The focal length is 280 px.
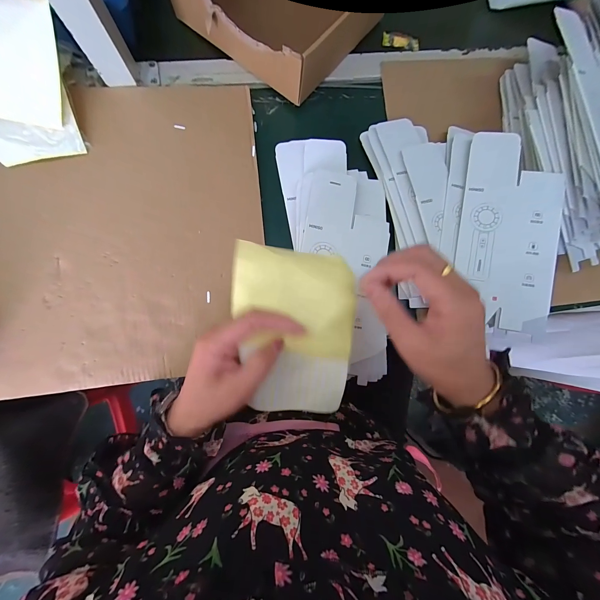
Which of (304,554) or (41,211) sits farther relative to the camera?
(41,211)

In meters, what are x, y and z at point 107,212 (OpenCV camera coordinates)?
(-0.262, -0.120, 0.380)

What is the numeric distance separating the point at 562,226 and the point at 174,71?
0.59m

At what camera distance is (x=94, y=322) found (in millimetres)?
366

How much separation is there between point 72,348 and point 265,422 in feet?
0.88

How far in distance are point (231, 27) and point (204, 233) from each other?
0.881ft

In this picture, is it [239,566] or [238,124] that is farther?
[238,124]

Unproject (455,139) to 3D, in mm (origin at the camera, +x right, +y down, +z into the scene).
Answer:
(227, -234, 407)

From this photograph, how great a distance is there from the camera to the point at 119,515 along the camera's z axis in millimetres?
268

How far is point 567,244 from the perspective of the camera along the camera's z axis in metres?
0.37

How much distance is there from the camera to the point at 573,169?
0.36 meters

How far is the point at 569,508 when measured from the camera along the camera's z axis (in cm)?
23.5

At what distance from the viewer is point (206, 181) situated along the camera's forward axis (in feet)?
1.32

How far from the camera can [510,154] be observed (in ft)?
1.26

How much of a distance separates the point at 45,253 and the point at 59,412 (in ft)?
1.61

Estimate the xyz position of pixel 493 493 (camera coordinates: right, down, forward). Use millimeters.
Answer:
(188, 188, 272)

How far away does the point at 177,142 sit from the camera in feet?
1.32

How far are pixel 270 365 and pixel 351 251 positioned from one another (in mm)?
205

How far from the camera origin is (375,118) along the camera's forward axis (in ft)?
1.42

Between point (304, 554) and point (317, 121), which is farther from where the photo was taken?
point (317, 121)

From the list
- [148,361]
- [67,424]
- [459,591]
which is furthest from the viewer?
[67,424]

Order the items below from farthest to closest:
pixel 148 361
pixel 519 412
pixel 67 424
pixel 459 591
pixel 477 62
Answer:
pixel 67 424 → pixel 477 62 → pixel 148 361 → pixel 519 412 → pixel 459 591

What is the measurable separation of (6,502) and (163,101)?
810 millimetres
